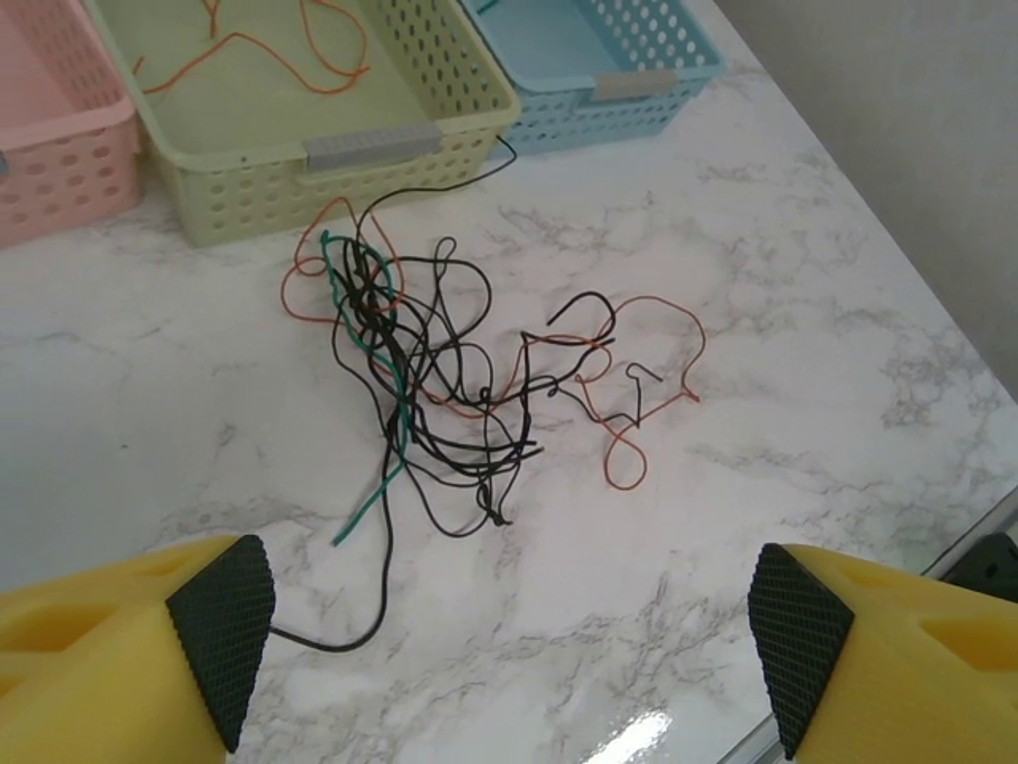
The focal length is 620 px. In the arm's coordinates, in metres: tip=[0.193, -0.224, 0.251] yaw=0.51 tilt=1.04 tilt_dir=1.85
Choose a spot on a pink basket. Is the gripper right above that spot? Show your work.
Pink basket: pixel (69, 126)
Spot straight below the gripper: (336, 661)
Offset right in the image: about -0.157 m
Offset up in the image: about 0.209 m
Image right, in the arm's axes = (cos(yaw), sin(yaw)) = (cos(0.51), sin(0.51)) = (0.873, 0.488)
Image up, in the arm's axes = (-sin(yaw), cos(yaw)) = (-0.488, 0.873)
Move = offset right * image right + offset up * image up = -0.157 * (0.873, 0.488) + 0.209 * (-0.488, 0.873) = (-0.239, 0.106) m
Target = tip + move = (0.193, -0.224) + (-0.239, 0.106) = (-0.046, -0.118) m
Length of the move = sqrt((-0.239)^2 + 0.106^2) = 0.261 m
Lined up (within 0.02 m)? 0.261 >= 0.02, so no
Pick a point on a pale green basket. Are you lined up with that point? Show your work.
Pale green basket: pixel (256, 150)
Spot straight below the gripper: (336, 661)
Offset right in the image: about -0.078 m
Offset up in the image: about 0.220 m
Image right, in the arm's axes = (cos(yaw), sin(yaw)) = (cos(0.51), sin(0.51)) = (0.873, 0.488)
Image up, in the arm's axes = (-sin(yaw), cos(yaw)) = (-0.488, 0.873)
Move = offset right * image right + offset up * image up = -0.078 * (0.873, 0.488) + 0.220 * (-0.488, 0.873) = (-0.175, 0.154) m
Target = tip + move = (0.193, -0.224) + (-0.175, 0.154) = (0.018, -0.070) m
Length of the move = sqrt((-0.175)^2 + 0.154^2) = 0.233 m
Lined up (within 0.02 m)? 0.233 >= 0.02, so no
